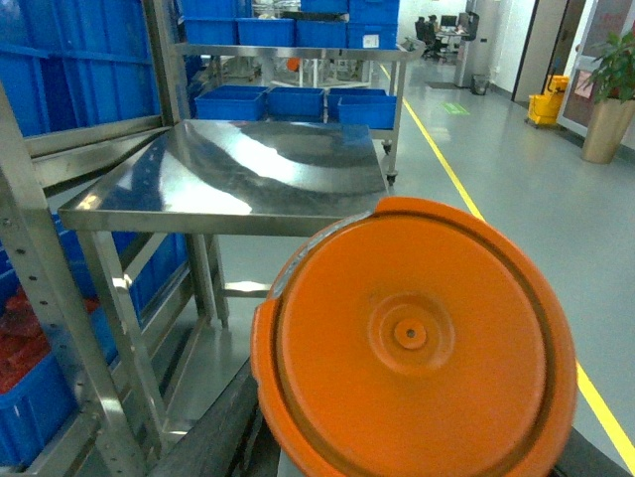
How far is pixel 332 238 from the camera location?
0.067 metres

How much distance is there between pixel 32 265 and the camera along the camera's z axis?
1.979 ft

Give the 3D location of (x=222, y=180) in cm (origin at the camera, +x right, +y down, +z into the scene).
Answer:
(-20.1, -13.1, 77.7)

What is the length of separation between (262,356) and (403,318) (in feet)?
0.079

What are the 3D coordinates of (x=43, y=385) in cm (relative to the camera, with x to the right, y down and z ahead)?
(-50.9, 24.7, 71.6)

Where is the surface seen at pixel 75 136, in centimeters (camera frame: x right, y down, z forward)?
(-47.8, -21.3, 75.9)

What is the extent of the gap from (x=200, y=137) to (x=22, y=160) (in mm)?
505

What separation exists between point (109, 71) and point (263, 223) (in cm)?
60.4

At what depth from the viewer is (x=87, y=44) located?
33.14 inches

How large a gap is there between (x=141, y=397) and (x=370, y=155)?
29.48 inches

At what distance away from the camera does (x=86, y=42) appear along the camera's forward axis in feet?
2.749

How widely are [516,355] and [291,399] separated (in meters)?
0.037

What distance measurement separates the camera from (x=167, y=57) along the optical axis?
1.016m

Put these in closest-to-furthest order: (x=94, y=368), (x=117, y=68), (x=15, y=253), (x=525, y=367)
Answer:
(x=525, y=367)
(x=15, y=253)
(x=94, y=368)
(x=117, y=68)

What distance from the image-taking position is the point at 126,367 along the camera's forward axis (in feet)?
2.695

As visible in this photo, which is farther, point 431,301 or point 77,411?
point 77,411

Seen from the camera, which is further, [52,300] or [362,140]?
[362,140]

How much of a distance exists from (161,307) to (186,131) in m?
0.523

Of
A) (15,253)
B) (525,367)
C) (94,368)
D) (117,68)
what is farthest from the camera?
(117,68)

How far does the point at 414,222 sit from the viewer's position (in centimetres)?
6.6

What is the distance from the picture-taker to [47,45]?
0.788 metres

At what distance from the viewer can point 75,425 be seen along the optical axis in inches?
30.66

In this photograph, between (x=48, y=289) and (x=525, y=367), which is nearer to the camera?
(x=525, y=367)
